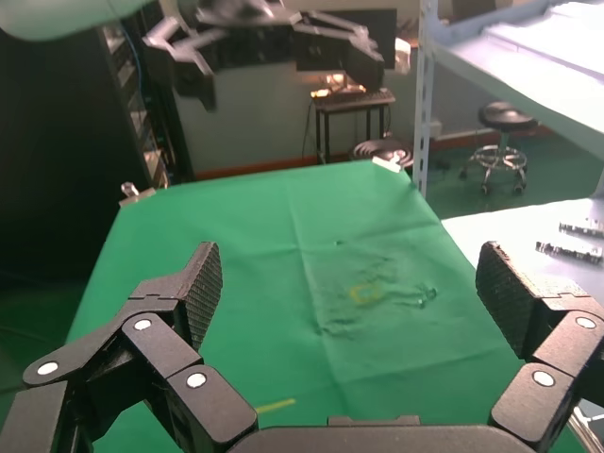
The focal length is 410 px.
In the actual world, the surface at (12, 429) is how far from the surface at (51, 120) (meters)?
Approximately 1.759 meters.
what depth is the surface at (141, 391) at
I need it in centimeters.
It's roughly 10.3 centimeters from the lens.
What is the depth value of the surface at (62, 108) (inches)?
Around 60.4 inches.
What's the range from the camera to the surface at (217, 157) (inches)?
About 102.3 inches.
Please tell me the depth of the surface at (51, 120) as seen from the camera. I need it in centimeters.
Looks like 155.1 centimeters.
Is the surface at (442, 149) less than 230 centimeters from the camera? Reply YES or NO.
NO.
